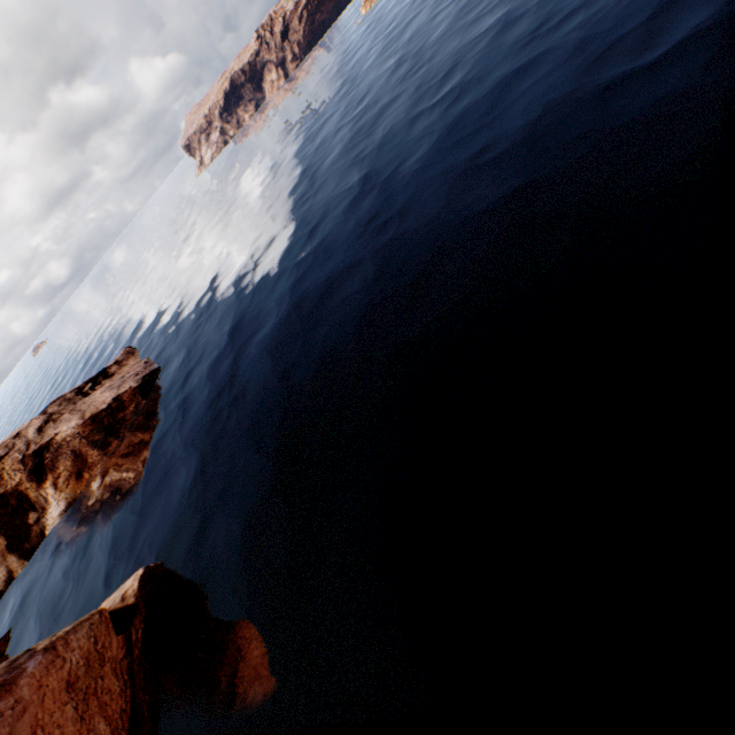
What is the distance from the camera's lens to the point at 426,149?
101 feet

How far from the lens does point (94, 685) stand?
1541 cm

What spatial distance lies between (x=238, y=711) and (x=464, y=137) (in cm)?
3624

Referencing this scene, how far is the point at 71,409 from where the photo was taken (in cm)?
4466

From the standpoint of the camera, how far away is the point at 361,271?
1070 inches

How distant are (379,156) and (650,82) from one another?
23.3m

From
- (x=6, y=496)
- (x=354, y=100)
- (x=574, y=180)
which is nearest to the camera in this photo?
(x=574, y=180)

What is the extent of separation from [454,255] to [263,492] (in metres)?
17.5

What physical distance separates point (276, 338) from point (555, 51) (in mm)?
29123

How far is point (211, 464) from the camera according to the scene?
86.6 ft

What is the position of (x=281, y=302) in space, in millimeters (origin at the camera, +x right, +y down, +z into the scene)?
(-7741, -5871, 33250)

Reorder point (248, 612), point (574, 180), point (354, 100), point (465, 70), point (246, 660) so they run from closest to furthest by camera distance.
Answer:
point (246, 660) < point (248, 612) < point (574, 180) < point (465, 70) < point (354, 100)

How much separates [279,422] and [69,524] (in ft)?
105

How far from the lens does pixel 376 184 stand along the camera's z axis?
33656 millimetres

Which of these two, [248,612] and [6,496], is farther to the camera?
[6,496]

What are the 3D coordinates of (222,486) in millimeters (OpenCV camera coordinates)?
(-9537, 7803, 24125)

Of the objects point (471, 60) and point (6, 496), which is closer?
point (471, 60)

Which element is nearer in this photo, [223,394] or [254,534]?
[254,534]

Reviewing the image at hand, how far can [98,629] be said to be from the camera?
54.4 ft

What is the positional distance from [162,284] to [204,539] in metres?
69.3

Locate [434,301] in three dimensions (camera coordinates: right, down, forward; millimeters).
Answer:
(3722, -3658, 20359)

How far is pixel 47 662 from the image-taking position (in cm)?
1470

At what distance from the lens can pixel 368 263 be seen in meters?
27.1
